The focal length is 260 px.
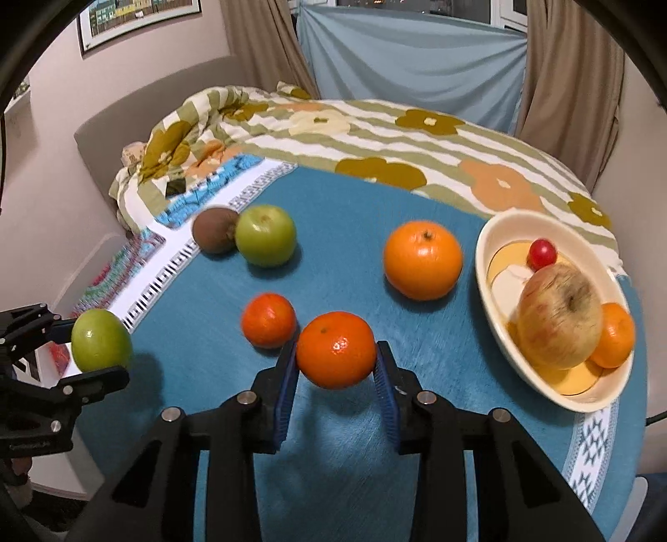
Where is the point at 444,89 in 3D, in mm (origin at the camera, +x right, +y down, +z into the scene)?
(592, -1053, 984)

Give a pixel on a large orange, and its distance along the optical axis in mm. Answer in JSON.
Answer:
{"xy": [423, 260], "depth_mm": 160}

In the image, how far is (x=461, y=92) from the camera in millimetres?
950

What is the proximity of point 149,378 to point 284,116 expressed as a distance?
3.564ft

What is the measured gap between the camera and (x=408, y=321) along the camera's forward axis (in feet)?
0.592

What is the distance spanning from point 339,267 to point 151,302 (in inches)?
7.46

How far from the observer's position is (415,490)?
0.111 m

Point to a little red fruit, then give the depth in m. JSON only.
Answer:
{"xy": [542, 253], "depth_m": 0.177}

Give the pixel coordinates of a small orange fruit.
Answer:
(615, 335)

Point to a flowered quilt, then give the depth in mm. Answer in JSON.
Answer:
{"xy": [375, 129], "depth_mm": 828}

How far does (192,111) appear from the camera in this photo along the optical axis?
70.6 cm

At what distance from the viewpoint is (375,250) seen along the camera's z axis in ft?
0.735

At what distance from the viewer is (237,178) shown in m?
0.320

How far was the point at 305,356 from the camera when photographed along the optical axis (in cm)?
10.3

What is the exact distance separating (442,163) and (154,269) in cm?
73.9

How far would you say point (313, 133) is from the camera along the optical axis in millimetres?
816

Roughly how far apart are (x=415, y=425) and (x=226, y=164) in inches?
16.62

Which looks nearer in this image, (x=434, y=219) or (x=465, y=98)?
(x=434, y=219)

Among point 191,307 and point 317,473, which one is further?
point 191,307

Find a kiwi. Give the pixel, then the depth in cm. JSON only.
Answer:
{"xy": [212, 230], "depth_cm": 21.5}

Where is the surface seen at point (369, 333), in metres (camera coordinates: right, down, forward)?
(0.015, 0.021, 0.109)

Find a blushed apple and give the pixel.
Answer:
(560, 317)

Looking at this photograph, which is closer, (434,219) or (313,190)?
(434,219)
